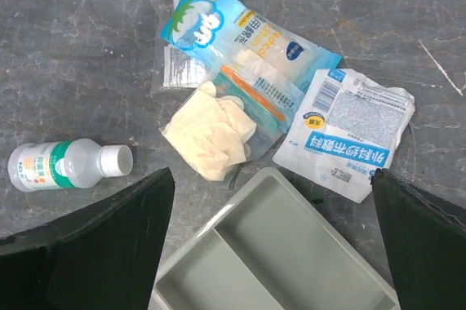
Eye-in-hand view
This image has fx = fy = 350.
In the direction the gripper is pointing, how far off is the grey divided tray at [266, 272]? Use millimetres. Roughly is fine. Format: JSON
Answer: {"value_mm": 21}
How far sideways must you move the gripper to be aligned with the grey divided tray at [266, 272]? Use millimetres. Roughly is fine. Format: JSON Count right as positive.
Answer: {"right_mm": -7}
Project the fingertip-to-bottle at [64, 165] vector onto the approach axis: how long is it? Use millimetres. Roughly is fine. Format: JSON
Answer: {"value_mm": 93}
